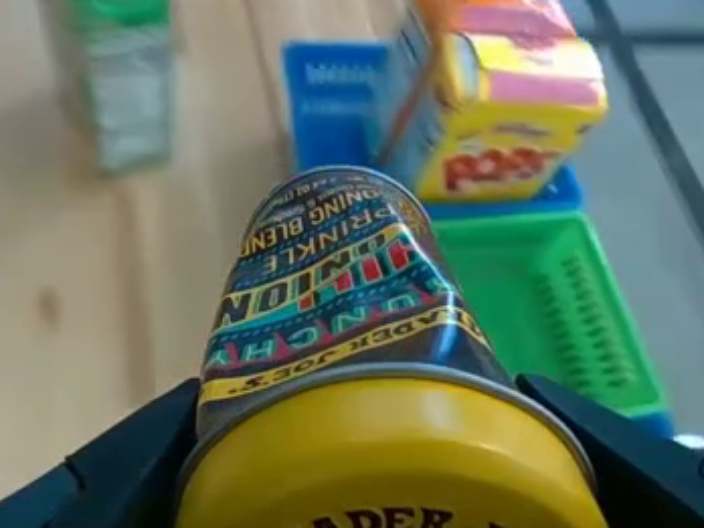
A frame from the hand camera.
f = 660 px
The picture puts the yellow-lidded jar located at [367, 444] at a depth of 6.0 cm.
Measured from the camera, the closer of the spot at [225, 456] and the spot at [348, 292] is the spot at [225, 456].
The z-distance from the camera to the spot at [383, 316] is 8.6 cm.
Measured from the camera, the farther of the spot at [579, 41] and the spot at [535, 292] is the spot at [535, 292].
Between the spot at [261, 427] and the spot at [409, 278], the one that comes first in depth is the spot at [261, 427].
